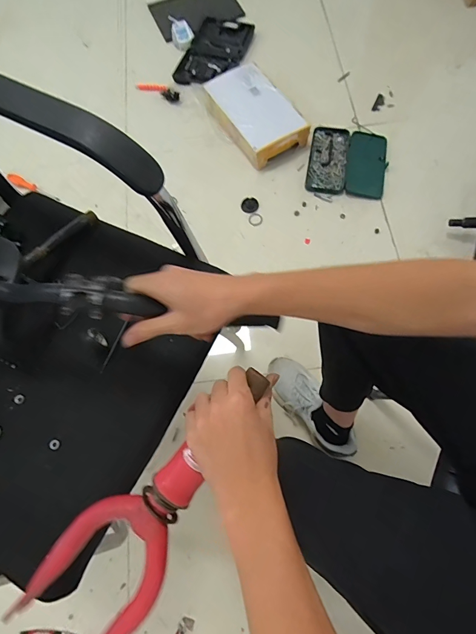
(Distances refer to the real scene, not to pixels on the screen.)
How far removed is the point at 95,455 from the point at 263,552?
306 millimetres

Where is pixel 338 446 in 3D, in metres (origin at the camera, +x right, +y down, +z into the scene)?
(0.222, 0.287, 0.790)

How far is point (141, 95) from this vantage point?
49.45 inches

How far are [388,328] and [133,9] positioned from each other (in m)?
1.685

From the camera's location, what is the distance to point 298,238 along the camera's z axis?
1.097m

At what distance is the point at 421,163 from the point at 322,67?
0.600m

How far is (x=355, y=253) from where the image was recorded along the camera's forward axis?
1.079 m

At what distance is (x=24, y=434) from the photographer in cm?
49.2

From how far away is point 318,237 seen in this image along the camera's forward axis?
1.096m

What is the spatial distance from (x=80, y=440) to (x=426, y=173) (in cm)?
124.8

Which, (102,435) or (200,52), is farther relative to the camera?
(200,52)

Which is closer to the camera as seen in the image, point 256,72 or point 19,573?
point 19,573

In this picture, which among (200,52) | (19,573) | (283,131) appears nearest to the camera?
(19,573)

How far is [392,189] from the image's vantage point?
118.1 centimetres

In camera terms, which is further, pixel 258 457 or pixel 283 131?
pixel 283 131

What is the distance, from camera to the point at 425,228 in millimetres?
1193

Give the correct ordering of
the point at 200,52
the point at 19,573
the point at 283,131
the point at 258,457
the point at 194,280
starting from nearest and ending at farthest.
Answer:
the point at 258,457, the point at 194,280, the point at 19,573, the point at 283,131, the point at 200,52

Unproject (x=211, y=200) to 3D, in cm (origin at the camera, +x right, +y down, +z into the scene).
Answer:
(-8.2, -35.7, 109.6)

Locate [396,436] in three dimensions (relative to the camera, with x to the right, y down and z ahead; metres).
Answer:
(0.389, 0.293, 0.876)

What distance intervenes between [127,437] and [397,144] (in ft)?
3.986

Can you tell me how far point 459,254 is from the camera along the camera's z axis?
3.986 ft

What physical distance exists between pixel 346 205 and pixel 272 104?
1.295ft

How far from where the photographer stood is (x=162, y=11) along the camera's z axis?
132.2 cm
